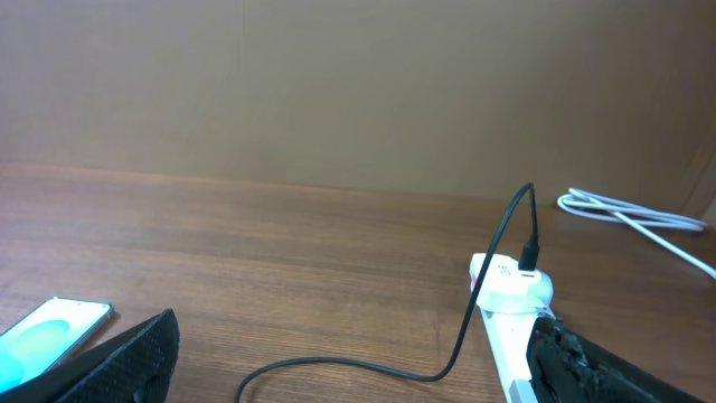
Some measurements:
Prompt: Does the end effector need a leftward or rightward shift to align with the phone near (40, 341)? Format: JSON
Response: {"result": "left"}

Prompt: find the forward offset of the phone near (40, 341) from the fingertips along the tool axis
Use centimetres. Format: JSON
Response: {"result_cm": 15.1}

